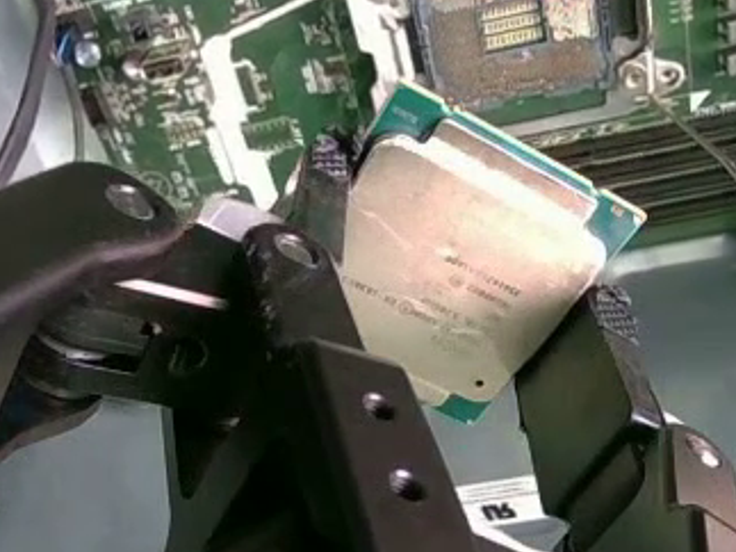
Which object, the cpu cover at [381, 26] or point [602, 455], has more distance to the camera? The cpu cover at [381, 26].
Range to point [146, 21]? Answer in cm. 28.9 cm.
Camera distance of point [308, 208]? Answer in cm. 13.3 cm.
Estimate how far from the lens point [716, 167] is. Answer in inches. 12.1 in.
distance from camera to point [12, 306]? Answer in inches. 3.3 in.
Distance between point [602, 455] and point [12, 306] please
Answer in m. 0.084 m.
